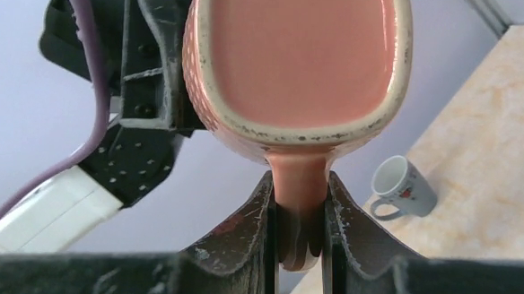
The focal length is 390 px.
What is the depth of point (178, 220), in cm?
69.9
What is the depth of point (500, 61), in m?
0.693
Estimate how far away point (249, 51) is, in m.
0.085
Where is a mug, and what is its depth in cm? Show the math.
Position in the image: (400, 185)
Opposite edges: (371, 188), (431, 188)
Span in the image = 431 - 371 = 60 px
Physical span ≈ 8.8 cm
Depth = focal length · physical span / span in the image = 390 · 8.8 / 60 = 57.2 cm
